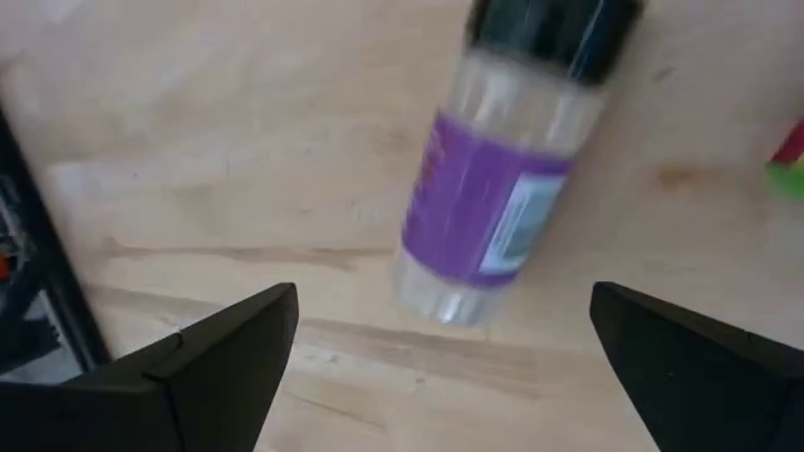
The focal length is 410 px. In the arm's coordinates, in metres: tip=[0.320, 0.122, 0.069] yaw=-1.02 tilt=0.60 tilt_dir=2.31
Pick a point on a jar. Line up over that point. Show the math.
Jar: pixel (503, 202)
Where the gripper would land: (484, 256)
Error right in the picture ~ 0.003 m
Error up in the picture ~ 0.019 m
Picture right, in the arm's axes = (cos(yaw), sin(yaw)) = (cos(-1.02), sin(-1.02)) = (0.523, -0.852)
Picture up, in the arm's axes = (-sin(yaw), cos(yaw)) = (0.852, 0.523)
Move = error right * picture right + error up * picture up = 0.003 * (0.523, -0.852) + 0.019 * (0.852, 0.523) = (0.018, 0.007) m
New position = tip + move = (0.320, 0.122) + (0.018, 0.007) = (0.338, 0.129) m
Distance to move = sqrt(0.018**2 + 0.007**2) = 0.019 m
Lined up already (within 0.02 m)? 0.019 < 0.02, so yes
